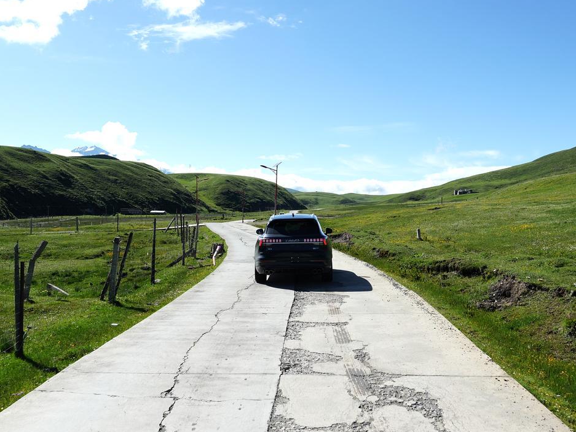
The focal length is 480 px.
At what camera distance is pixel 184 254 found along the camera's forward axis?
74.6ft

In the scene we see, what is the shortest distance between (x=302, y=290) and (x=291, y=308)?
2.86 metres

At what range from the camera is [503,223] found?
3220cm

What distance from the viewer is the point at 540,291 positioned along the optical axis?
1075 centimetres

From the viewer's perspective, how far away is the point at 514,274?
12.3 meters

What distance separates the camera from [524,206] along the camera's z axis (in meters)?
44.1

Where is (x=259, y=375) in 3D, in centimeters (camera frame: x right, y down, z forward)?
(-39, 214, 638)

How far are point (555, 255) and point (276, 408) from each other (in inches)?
566

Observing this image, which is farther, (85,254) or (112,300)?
(85,254)

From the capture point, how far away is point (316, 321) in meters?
9.80

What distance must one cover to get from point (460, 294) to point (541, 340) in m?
4.55

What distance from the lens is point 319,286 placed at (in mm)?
14724

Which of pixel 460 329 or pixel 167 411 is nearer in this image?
pixel 167 411

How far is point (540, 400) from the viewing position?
556 cm

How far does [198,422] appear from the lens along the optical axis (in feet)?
16.1

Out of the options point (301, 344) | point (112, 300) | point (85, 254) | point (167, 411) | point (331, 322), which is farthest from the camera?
point (85, 254)

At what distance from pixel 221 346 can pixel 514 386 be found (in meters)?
4.38

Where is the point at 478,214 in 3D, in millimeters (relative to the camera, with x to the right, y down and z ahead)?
(17028, -155, 42627)

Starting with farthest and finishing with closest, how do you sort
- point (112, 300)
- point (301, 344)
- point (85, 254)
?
point (85, 254) > point (112, 300) > point (301, 344)

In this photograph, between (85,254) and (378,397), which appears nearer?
(378,397)

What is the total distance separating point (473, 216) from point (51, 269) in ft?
109

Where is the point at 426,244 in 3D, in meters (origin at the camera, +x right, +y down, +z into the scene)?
(7.44, 1.53, 25.63)

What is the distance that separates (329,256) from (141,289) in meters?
6.29
